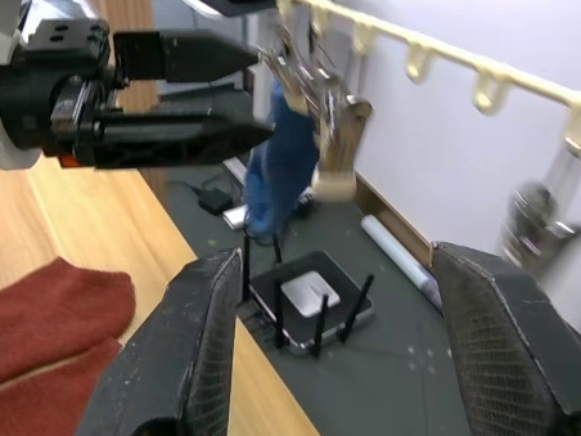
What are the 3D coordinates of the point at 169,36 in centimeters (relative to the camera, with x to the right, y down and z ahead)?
(-6.2, -9.2, 25.1)

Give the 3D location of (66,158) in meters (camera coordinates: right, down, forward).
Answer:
(-0.108, -0.028, 0.239)

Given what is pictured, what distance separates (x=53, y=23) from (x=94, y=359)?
22.7 cm

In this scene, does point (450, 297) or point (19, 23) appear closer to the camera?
point (450, 297)

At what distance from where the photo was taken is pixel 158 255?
17.35 inches

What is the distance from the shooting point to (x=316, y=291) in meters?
1.180

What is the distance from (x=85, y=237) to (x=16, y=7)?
0.288 m

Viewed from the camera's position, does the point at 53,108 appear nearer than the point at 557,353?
No

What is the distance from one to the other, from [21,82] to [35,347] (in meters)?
0.220

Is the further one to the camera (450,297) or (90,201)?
(90,201)

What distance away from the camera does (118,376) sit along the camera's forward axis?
66 mm

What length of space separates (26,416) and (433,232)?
1.088 metres

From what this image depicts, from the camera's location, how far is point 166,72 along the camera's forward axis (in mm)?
260

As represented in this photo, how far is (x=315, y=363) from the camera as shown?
3.490 feet

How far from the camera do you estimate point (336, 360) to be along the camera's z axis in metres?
1.074

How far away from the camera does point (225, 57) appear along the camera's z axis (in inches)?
10.16

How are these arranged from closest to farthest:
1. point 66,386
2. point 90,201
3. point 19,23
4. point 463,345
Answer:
1. point 463,345
2. point 19,23
3. point 66,386
4. point 90,201

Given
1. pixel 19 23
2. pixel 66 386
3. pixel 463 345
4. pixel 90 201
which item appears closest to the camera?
pixel 463 345

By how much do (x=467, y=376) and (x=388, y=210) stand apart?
130.7 cm

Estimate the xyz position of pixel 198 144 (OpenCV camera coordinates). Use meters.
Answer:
(-0.040, -0.032, 0.219)

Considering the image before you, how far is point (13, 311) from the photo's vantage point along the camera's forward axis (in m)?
0.379

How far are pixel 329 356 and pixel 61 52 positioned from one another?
960 millimetres

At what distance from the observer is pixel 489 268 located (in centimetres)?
8.2
